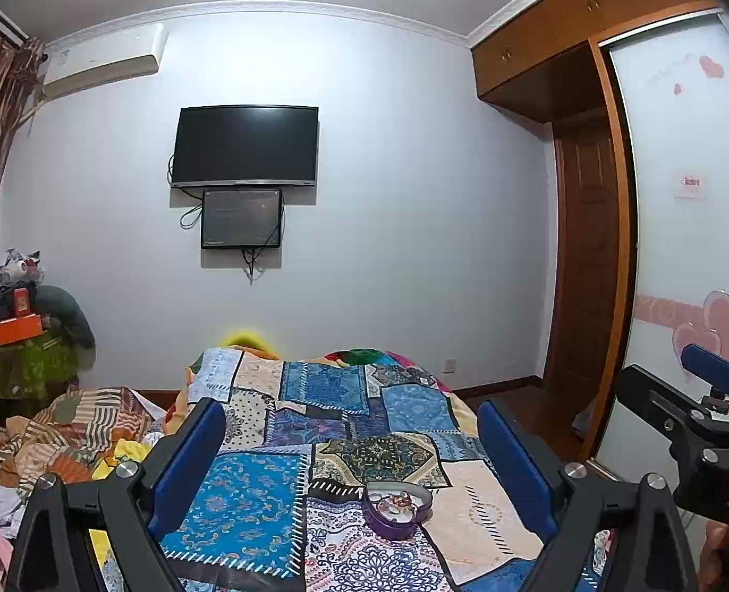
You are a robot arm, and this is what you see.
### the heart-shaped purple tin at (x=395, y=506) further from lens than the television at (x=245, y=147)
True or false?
False.

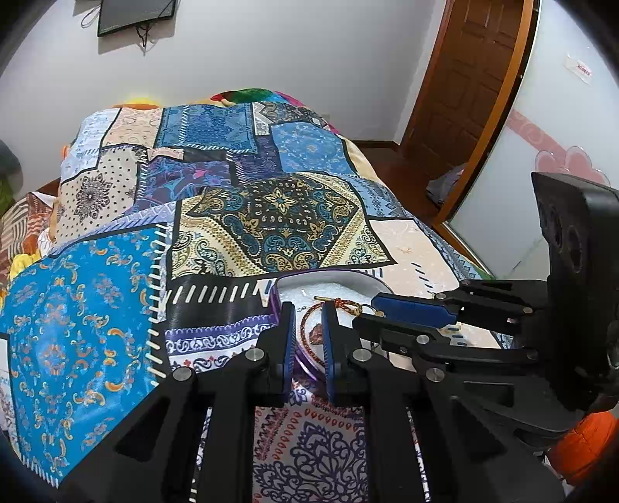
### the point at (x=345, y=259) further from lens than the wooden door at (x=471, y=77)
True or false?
False.

